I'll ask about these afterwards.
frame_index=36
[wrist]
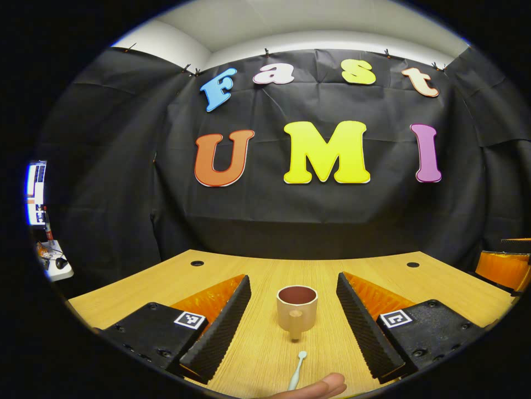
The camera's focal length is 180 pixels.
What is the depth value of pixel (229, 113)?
Approx. 758 mm
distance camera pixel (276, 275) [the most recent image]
Approx. 500 mm
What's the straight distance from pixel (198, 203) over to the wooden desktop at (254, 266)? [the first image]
Approx. 380 mm
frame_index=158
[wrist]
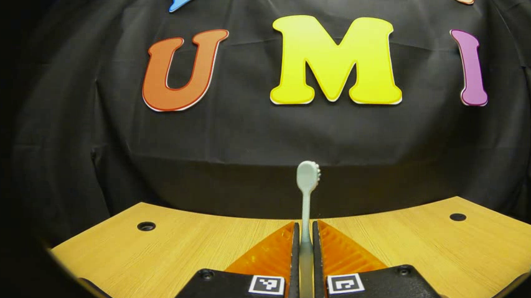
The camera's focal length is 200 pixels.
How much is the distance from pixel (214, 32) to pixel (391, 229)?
Approx. 767 mm
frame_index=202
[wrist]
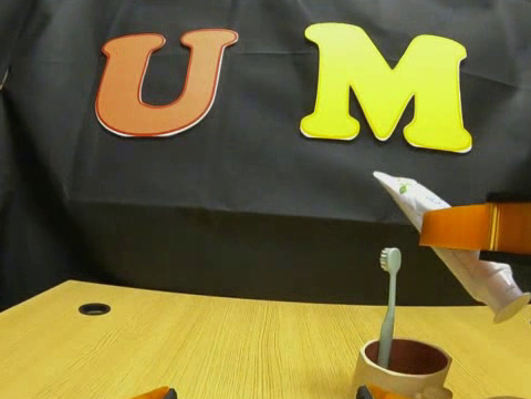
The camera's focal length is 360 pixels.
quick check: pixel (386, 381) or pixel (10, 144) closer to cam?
Pixel (386, 381)
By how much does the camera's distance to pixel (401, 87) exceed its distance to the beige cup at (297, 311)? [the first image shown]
Approx. 319 mm
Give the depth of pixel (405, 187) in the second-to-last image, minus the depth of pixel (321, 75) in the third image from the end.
-223 mm
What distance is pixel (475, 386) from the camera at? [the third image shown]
Approx. 284 mm
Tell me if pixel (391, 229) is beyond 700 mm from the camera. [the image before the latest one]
No
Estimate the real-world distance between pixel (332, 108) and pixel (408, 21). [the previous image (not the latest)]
Approx. 454 mm
